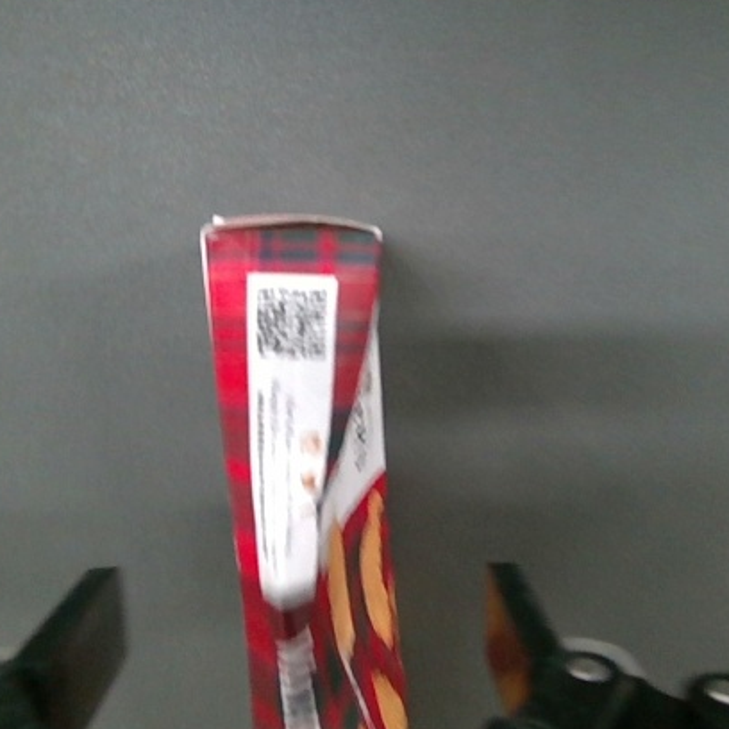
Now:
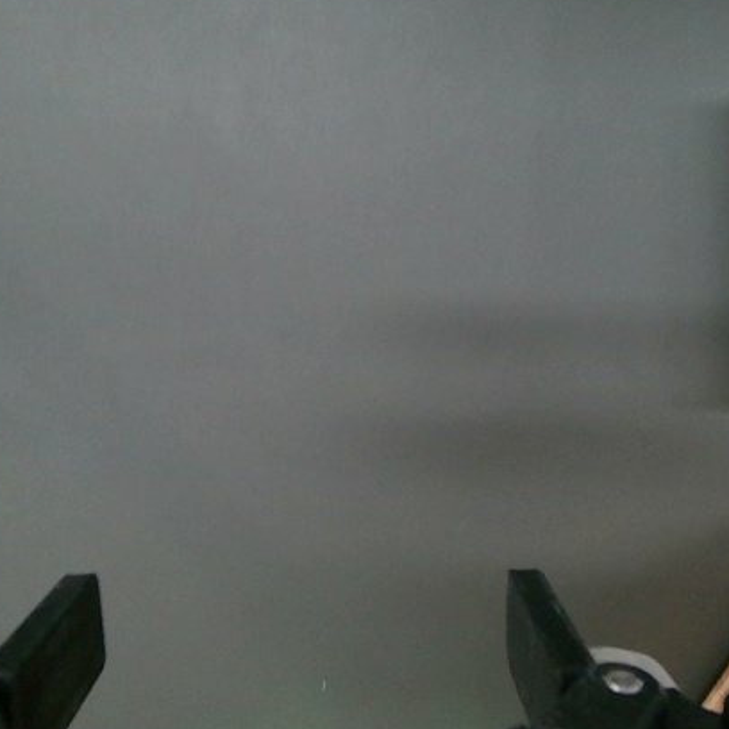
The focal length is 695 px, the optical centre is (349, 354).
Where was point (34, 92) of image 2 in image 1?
out of view
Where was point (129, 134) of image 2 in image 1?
out of view
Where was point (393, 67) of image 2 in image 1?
[298, 174]
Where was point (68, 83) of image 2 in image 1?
out of view
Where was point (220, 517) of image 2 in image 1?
out of view
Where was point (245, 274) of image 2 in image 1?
[35, 564]
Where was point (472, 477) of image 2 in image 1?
out of view
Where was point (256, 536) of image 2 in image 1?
out of view
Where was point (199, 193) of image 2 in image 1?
out of view
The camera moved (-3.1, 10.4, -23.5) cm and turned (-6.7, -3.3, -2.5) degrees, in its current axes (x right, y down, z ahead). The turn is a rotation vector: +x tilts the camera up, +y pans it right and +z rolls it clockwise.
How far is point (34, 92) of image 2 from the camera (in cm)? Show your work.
Same point in image 1: out of view, so can't triangulate
Depth ~ 49.0 cm
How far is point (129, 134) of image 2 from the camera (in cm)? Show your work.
Same point in image 1: out of view, so can't triangulate
Depth ~ 49.4 cm
